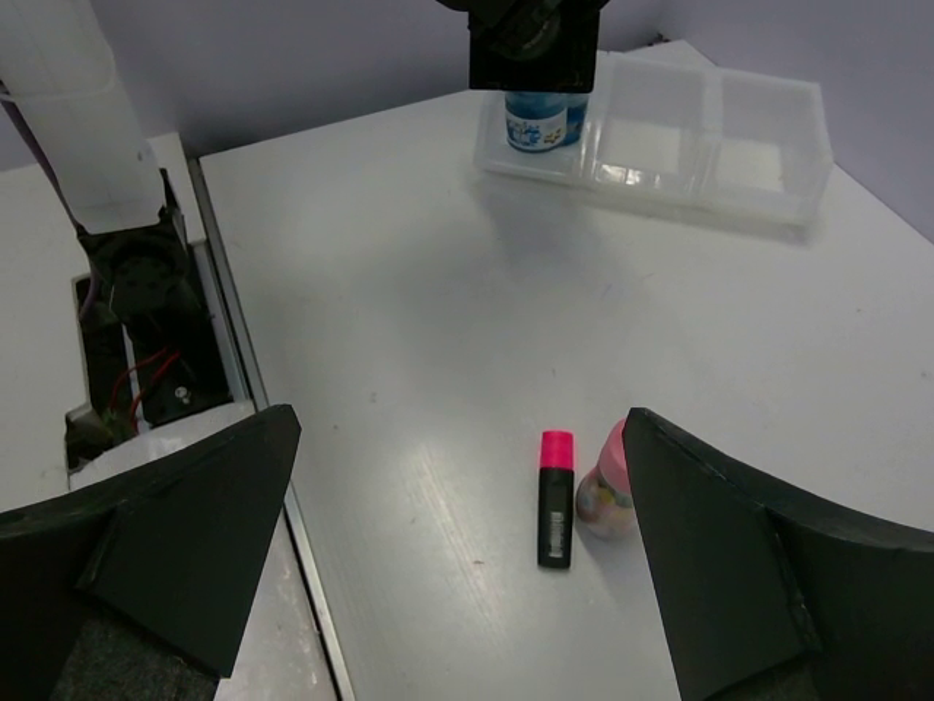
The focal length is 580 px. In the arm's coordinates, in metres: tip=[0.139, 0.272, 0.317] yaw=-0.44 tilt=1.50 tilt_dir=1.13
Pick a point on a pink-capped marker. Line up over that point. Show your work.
Pink-capped marker: pixel (556, 466)
Where the gripper would land: (469, 632)
Error right in the picture ≈ 0.066 m
Error up in the picture ≈ 0.114 m
Picture right, in the arm's axes = (cos(yaw), sin(yaw)) = (cos(-0.44), sin(-0.44)) = (0.905, -0.426)
Picture up, in the arm's axes = (-sin(yaw), cos(yaw)) = (0.426, 0.905)
Move = error right × picture right + error up × picture up = 0.066 × (0.905, -0.426) + 0.114 × (0.426, 0.905) = (0.108, 0.075) m
New position = tip + move = (0.139, 0.272) + (0.108, 0.075) = (0.247, 0.347) m
Length of the move = √(0.108² + 0.075²) = 0.131 m
Lined up already (within 0.02 m)? 0.131 ≥ 0.02, so no
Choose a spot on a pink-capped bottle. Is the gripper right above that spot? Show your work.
Pink-capped bottle: pixel (604, 495)
Where the gripper would land: (469, 632)
Error right in the picture ≈ 0.088 m
Error up in the picture ≈ 0.070 m
Picture right, in the arm's axes = (cos(yaw), sin(yaw)) = (cos(-0.44), sin(-0.44)) = (0.905, -0.426)
Picture up, in the arm's axes = (-sin(yaw), cos(yaw)) = (0.426, 0.905)
Move = error right × picture right + error up × picture up = 0.088 × (0.905, -0.426) + 0.070 × (0.426, 0.905) = (0.109, 0.026) m
New position = tip + move = (0.139, 0.272) + (0.109, 0.026) = (0.248, 0.298) m
Length of the move = √(0.109² + 0.026²) = 0.112 m
Lined up (within 0.02 m)? 0.112 ≥ 0.02, so no
